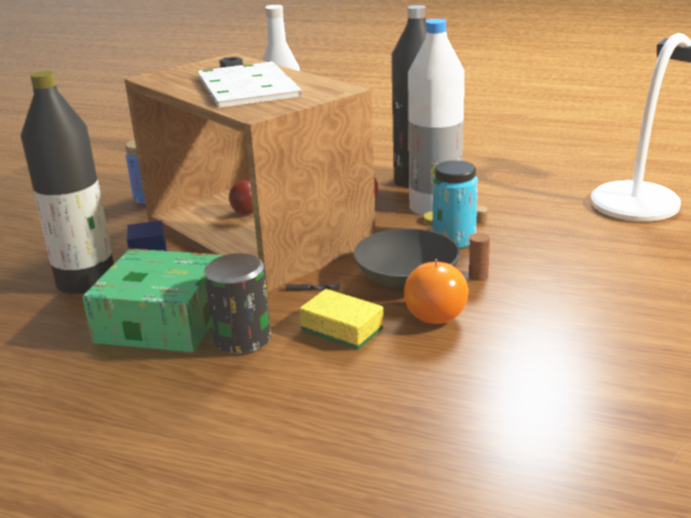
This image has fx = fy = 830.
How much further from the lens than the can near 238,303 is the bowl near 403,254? around 0.8ft
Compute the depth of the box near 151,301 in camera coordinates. around 3.4ft
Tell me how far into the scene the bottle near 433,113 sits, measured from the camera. around 4.3ft
